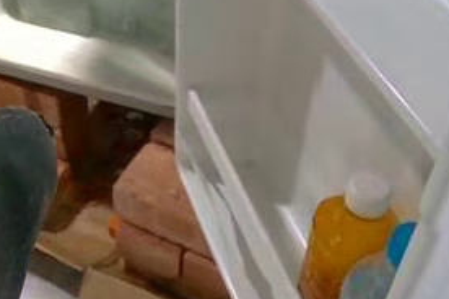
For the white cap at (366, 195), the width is 31 mm.
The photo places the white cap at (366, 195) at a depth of 464 mm.
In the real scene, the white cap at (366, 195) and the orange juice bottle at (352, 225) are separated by 24 mm, point to point.
